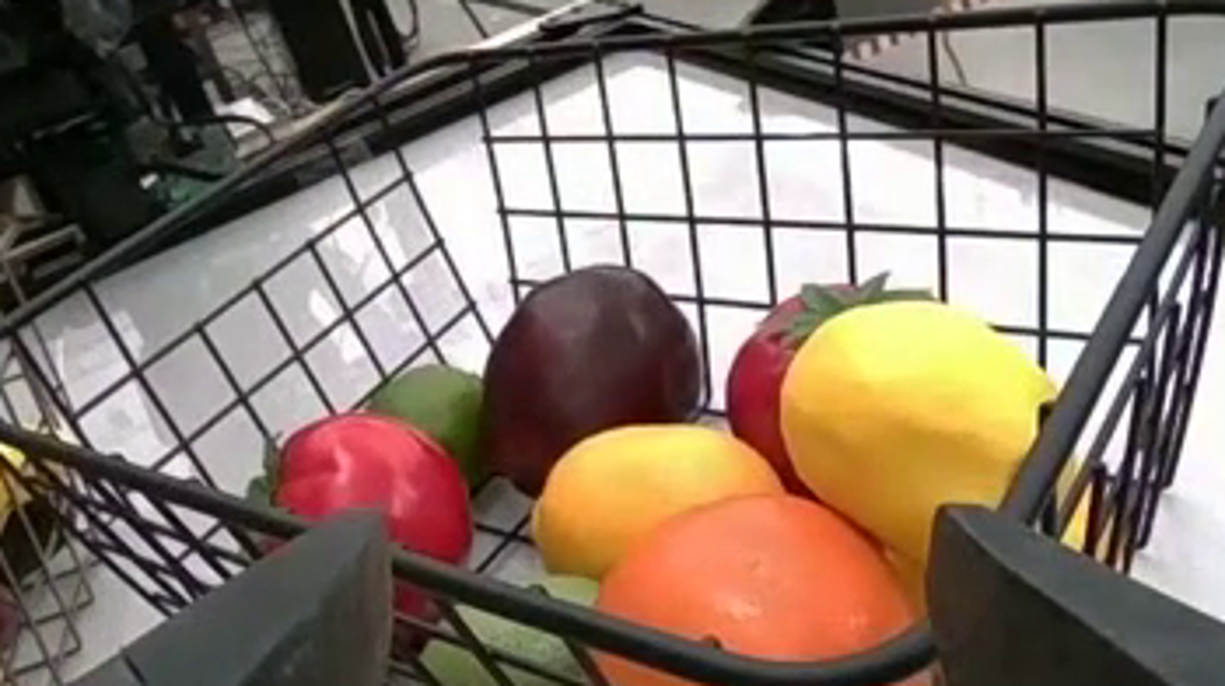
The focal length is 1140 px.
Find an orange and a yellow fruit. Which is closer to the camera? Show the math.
Orange: at (757, 575), depth ≈ 22.8 cm
Yellow fruit: at (638, 470), depth ≈ 30.3 cm
Depths: 22.8 < 30.3
Closer to the camera: orange
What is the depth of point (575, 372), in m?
0.350
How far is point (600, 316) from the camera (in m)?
0.355
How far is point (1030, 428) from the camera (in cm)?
23.0
